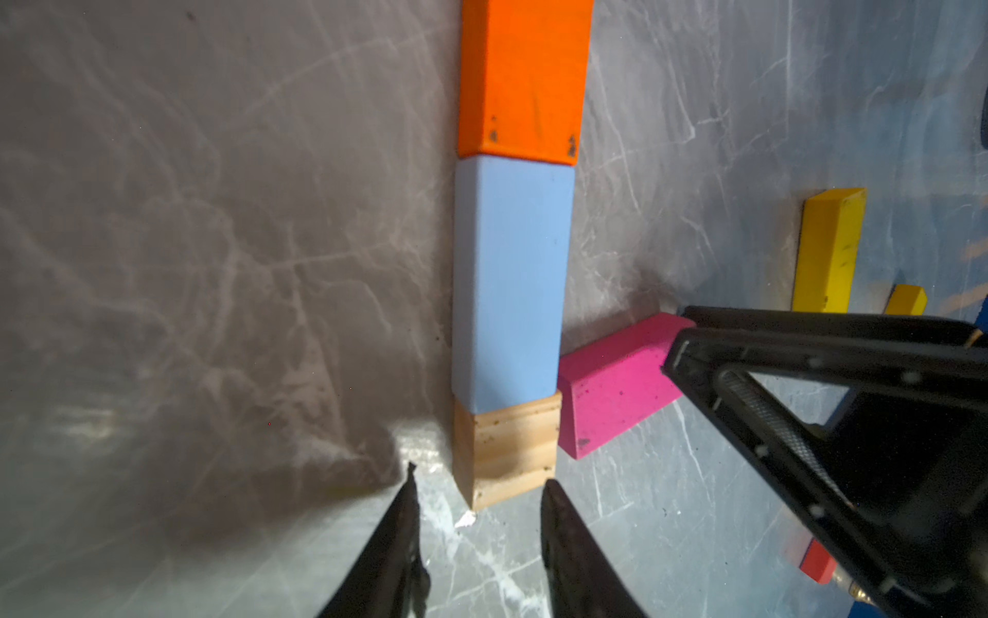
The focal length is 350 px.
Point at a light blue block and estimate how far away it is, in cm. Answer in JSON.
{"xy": [514, 277], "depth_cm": 8.7}
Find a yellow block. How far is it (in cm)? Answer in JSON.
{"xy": [828, 252], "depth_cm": 17.5}
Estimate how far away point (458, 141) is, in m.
0.09
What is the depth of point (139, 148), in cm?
6.2
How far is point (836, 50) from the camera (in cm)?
16.3
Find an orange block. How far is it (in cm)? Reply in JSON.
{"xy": [524, 80], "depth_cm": 7.8}
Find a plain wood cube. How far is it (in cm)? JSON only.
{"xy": [508, 449], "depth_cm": 9.9}
